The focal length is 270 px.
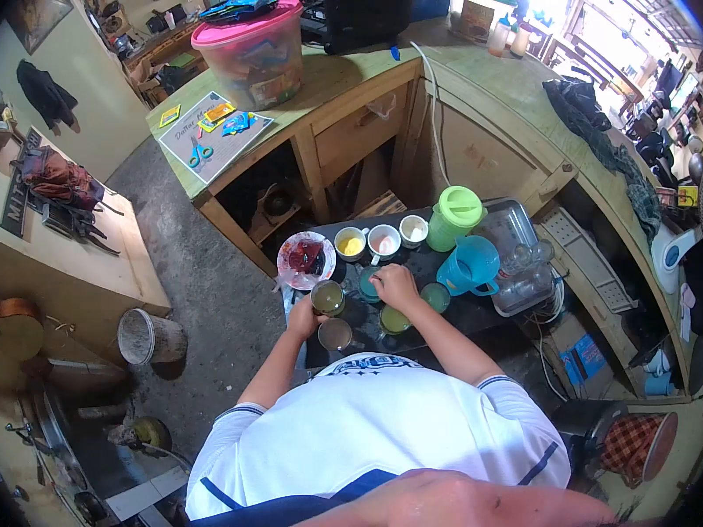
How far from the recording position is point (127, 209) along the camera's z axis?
1.759m

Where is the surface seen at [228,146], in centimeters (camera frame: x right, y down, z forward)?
(-28.3, -26.8, 53.6)

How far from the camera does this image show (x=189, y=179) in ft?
1.679

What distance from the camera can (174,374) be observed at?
1434 mm

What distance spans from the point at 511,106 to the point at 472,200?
13.25 inches

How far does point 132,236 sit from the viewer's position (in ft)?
5.183

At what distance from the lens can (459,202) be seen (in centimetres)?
58.9

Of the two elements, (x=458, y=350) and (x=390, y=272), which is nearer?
(x=458, y=350)

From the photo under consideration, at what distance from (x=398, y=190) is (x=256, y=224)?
765mm

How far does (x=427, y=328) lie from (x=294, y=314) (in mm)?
310

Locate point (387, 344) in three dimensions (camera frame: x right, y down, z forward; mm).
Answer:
(97, 215, 696)

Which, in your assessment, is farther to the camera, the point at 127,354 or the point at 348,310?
the point at 127,354

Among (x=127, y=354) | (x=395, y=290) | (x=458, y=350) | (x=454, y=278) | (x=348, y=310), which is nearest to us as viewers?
(x=458, y=350)

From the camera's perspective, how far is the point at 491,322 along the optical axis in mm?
708

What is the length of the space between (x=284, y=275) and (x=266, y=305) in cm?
89.2

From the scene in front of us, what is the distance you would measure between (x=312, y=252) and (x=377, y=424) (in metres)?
0.551

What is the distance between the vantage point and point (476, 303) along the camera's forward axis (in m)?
0.713

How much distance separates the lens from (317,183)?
839 millimetres

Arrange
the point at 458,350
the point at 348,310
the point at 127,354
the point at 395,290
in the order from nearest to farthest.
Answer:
the point at 458,350 → the point at 395,290 → the point at 348,310 → the point at 127,354

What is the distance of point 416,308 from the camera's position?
523mm

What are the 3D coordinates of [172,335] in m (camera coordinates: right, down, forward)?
(-1.055, 0.437, 1.310)

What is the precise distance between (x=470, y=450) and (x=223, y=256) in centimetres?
173.3
